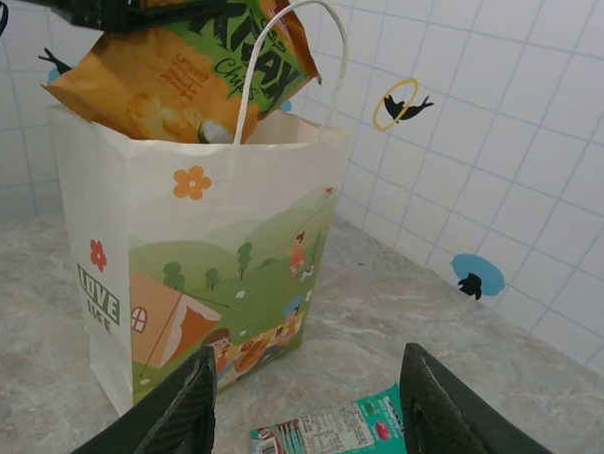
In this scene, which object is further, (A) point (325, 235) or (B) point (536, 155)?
(B) point (536, 155)

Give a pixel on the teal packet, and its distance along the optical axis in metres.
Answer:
(333, 433), 0.347 metres

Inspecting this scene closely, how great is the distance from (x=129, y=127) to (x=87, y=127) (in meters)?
0.029

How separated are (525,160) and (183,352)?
0.515 m

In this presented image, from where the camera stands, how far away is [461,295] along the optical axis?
630mm

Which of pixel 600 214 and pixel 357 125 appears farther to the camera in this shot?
pixel 357 125

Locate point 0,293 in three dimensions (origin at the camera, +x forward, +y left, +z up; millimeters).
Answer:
(467, 365, -81)

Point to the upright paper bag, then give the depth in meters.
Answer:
(219, 272), 0.307 meters

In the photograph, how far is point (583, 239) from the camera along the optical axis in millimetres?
525

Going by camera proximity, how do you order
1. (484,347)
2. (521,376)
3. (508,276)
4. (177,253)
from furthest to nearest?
(508,276), (484,347), (521,376), (177,253)

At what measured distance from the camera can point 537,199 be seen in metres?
0.552

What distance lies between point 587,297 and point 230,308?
1.648ft

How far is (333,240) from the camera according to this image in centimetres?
70.6

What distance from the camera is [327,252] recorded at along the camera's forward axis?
0.669 meters

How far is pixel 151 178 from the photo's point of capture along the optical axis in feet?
0.792

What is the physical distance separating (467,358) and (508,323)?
126mm

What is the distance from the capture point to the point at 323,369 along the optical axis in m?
0.455

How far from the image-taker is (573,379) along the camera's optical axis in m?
0.511

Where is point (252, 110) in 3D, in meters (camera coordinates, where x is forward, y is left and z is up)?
(0.287, 0.037, 0.086)
